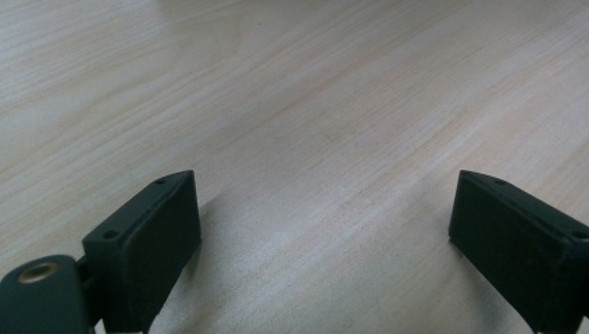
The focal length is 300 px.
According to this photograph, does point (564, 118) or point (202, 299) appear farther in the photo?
point (564, 118)

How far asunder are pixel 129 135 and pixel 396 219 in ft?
0.426

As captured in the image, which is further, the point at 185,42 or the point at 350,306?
the point at 185,42

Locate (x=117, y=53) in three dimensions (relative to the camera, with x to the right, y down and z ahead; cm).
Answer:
(-10.2, -6.5, 17.2)

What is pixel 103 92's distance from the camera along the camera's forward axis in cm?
15.9

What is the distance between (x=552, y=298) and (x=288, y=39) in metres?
0.164

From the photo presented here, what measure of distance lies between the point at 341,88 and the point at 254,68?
0.049 meters

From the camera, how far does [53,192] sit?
0.433 feet

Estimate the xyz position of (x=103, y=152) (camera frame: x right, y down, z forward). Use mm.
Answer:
(-90, -7, 142)

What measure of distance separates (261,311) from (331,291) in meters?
0.027

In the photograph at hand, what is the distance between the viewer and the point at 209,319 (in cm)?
10.9

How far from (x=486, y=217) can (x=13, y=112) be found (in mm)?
213

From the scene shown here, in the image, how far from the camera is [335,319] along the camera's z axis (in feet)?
0.357

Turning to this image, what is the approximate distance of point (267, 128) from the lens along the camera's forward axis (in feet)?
0.485

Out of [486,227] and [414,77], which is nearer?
[486,227]

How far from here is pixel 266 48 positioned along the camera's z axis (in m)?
0.174

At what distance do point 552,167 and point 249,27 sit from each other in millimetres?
175

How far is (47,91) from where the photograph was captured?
159 mm

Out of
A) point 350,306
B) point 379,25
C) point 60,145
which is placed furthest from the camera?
point 379,25

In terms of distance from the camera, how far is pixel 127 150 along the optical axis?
14.2 centimetres

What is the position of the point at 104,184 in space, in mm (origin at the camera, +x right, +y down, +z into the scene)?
(-85, 8, 134)

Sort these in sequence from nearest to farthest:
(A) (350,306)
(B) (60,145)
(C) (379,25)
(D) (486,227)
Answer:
(D) (486,227) → (A) (350,306) → (B) (60,145) → (C) (379,25)

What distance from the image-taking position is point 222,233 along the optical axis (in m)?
0.124
